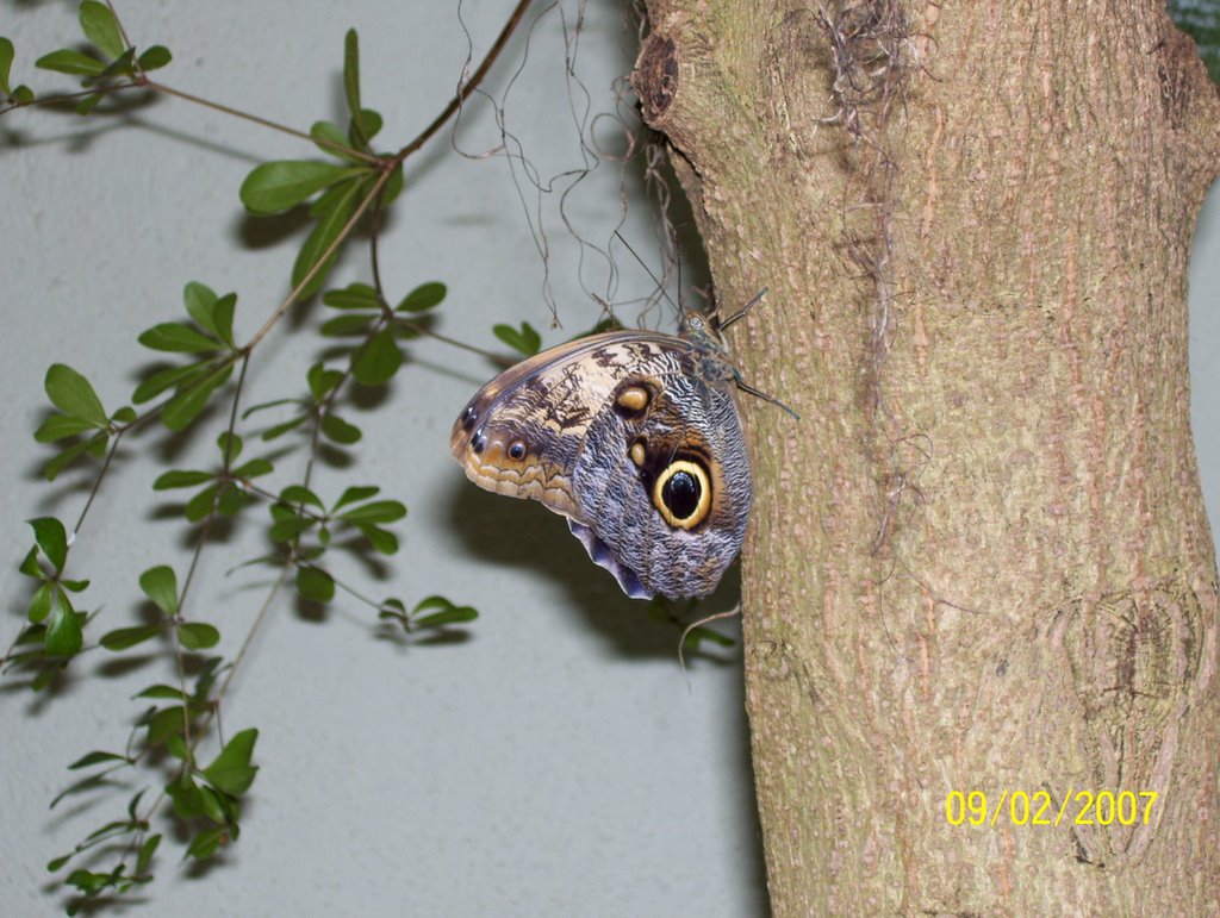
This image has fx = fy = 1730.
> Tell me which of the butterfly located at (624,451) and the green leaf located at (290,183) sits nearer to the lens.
butterfly
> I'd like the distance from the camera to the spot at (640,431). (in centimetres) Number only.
50.4
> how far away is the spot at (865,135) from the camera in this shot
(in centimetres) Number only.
46.8
